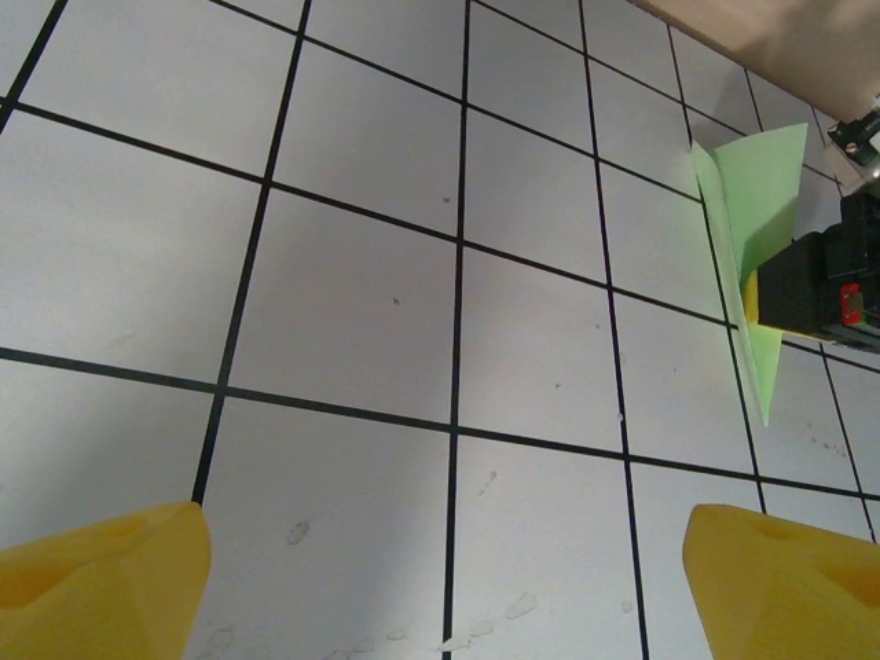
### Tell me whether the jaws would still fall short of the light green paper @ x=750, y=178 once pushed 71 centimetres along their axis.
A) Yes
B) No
B) No

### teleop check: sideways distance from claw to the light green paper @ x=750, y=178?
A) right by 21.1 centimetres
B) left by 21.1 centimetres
A) right by 21.1 centimetres

